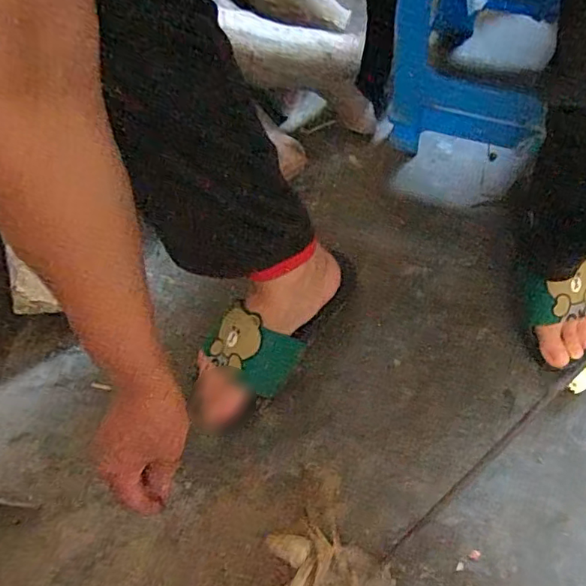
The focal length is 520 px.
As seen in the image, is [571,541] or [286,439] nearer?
[571,541]

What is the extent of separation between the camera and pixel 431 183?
0.71 meters

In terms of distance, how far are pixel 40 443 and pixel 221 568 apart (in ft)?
0.82

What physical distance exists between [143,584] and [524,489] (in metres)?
0.38

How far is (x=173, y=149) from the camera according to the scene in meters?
0.44

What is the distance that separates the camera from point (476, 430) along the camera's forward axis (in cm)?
51.2

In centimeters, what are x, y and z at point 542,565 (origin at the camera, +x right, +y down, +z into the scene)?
(23.4, 25.6, 42.5)

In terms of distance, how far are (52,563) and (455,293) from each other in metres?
0.51

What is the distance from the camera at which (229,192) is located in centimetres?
47.3

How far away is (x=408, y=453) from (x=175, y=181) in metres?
0.33

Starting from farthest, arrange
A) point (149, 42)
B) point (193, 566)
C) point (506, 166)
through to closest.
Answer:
point (506, 166), point (193, 566), point (149, 42)

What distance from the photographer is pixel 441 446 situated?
0.51 m

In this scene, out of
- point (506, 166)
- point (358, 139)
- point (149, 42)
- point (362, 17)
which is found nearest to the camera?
point (149, 42)

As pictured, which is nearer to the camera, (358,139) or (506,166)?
(506,166)

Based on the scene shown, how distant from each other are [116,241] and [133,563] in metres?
0.35

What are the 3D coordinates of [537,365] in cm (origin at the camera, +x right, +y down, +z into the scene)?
(27.0, 7.8, 52.7)

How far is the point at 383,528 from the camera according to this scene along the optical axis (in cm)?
47.4

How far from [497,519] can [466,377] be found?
0.515ft

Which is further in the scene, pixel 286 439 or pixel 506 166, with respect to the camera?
pixel 506 166

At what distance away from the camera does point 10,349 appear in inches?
26.91

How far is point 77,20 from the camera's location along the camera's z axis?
0.942ft

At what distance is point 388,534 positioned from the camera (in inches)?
18.48

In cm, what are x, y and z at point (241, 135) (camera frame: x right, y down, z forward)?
(-3.3, -12.2, 46.2)
